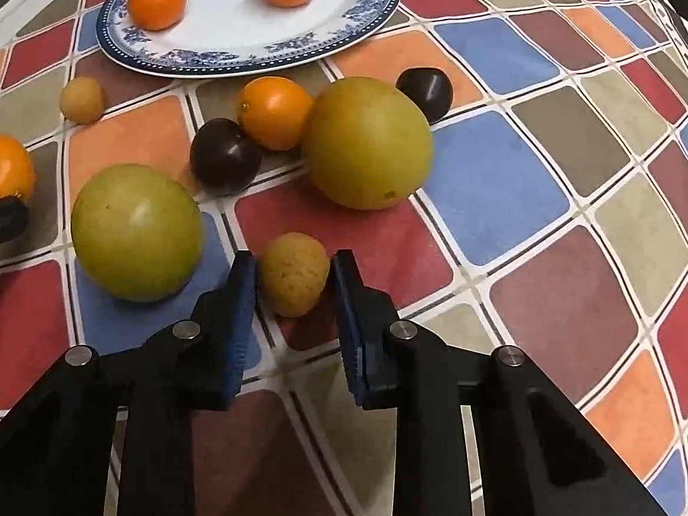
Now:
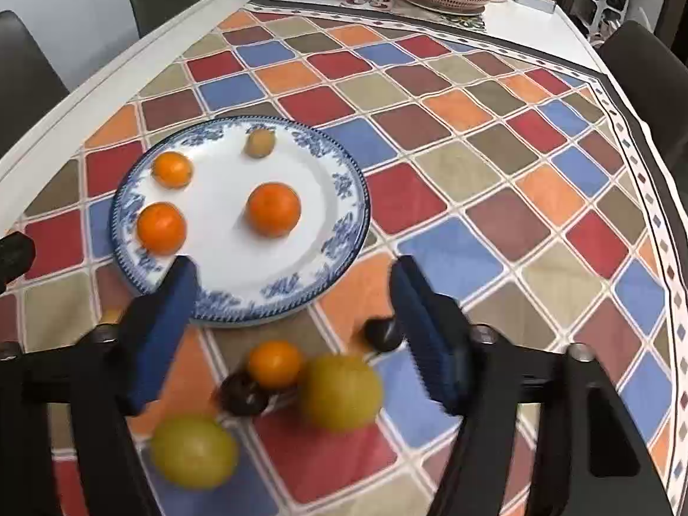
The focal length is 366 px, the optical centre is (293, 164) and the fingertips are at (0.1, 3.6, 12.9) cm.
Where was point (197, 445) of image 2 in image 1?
[137, 202]
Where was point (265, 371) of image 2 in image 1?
[259, 110]
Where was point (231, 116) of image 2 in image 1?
out of view
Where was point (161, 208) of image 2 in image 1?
out of view
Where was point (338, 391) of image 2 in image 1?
[361, 123]
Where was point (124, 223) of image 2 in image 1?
[117, 10]
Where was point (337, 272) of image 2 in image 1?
[362, 29]
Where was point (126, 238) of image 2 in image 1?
[117, 21]
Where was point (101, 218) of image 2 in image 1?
[94, 16]
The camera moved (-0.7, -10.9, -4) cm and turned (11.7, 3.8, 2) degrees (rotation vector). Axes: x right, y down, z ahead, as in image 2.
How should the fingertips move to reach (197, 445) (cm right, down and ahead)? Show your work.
Same point in image 1: (137, 202)
Lens distortion: too large to triangulate
Depth ≈ 13.8 cm
Right of the camera ≈ -4.8 cm
Down from the camera ≈ 14.1 cm
From the fingertips = (right, down, depth) - fingertips = (-4.8, 14.1, 13.8) - (0.1, 3.6, 12.9) = (-4.9, 10.5, 0.9) cm
If I closed now, would that point be between the fingertips? no
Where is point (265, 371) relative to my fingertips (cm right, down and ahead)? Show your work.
Same point in image 1: (259, 110)
Lens distortion: too large to triangulate
Depth ≈ 18.1 cm
Right of the camera ≈ -1.6 cm
Down from the camera ≈ 11.6 cm
From the fingertips = (right, down, depth) - fingertips = (-1.6, 11.6, 18.1) - (0.1, 3.6, 12.9) = (-1.7, 8.0, 5.2) cm
If I closed now, would that point be between the fingertips? no
